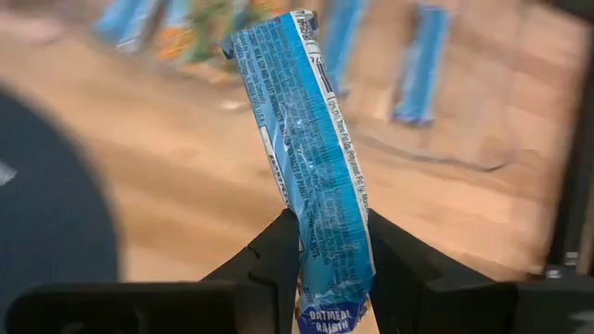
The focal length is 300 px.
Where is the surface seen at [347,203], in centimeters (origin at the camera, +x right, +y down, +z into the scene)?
(1.5, 1.1, 9.2)

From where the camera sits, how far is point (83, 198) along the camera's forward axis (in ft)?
0.882

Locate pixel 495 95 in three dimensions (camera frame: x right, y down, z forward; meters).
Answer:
(0.227, -0.084, 0.345)

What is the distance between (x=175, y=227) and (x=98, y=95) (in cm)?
14.4

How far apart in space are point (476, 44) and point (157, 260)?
1.352ft

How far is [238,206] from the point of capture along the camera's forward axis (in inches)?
11.46

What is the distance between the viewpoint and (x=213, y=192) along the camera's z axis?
288 millimetres

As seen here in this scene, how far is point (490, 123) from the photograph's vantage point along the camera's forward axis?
13.42 inches

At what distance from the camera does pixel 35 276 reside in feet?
0.845

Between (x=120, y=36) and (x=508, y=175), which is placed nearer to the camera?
(x=120, y=36)

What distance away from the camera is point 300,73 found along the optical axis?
0.101 m

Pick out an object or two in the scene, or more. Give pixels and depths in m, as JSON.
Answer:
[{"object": "blue granola bar", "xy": [302, 159], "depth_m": 0.097}]

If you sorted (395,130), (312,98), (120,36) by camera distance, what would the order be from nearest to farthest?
(312,98) → (120,36) → (395,130)

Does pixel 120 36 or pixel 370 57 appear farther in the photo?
pixel 370 57

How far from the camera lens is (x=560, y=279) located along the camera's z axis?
315 millimetres

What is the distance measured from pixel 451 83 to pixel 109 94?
1.167 feet

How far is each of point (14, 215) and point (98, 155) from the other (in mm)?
84

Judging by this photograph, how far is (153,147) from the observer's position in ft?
0.930
